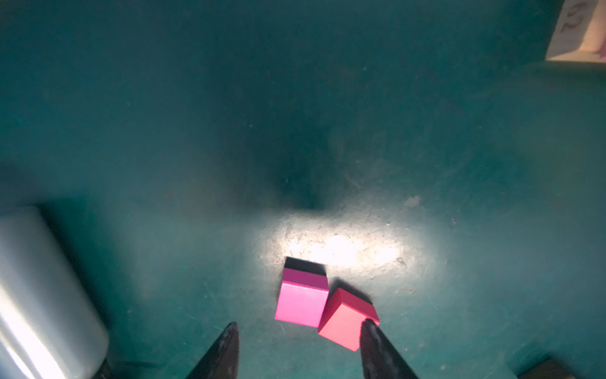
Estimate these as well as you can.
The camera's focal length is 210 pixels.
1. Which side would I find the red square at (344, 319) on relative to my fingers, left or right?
That's right.
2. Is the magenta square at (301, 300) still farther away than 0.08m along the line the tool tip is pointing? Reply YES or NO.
NO
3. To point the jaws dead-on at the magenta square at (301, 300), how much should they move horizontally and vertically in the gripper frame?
It's 0.003m to the right and 0.024m down in the gripper's frame.
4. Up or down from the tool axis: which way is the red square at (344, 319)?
In the gripper frame, the vertical direction toward the red square at (344, 319) is down.
